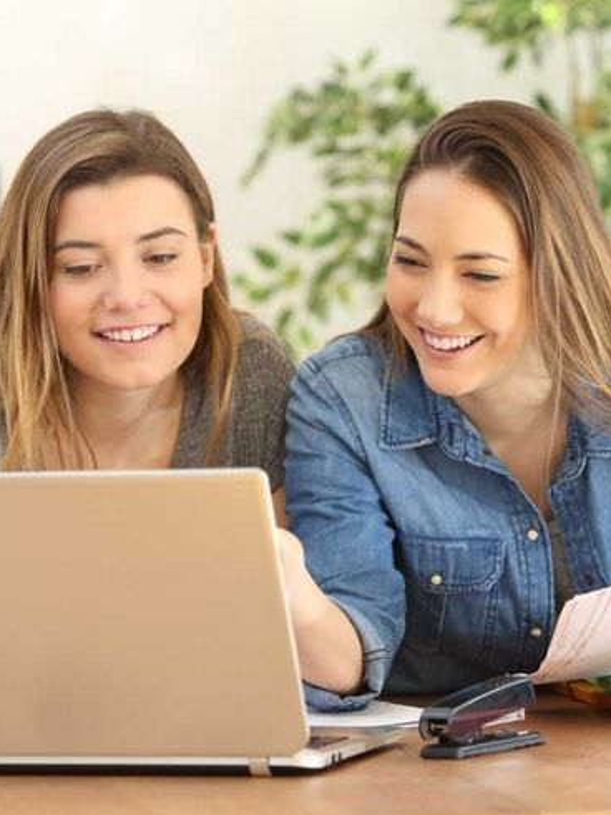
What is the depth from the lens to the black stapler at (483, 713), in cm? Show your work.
Edges: (419, 723), (534, 702)
True span parallel to the image plane: about 9.6 cm
Span in pixels = sqrt((534 - 419)^2 + (723 - 702)^2) = 117 px
Focal length: about 3080 px
Depth = focal length * true span / span in pixels = 3080 * 9.6 / 117 = 252.7 cm
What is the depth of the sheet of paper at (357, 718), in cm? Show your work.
Edges: (307, 713), (421, 713)
True span parallel to the image plane: about 9.9 cm
Span in pixels = 421 - 307 = 114 px
Depth = focal length * true span / span in pixels = 3080 * 9.9 / 114 = 267.5 cm
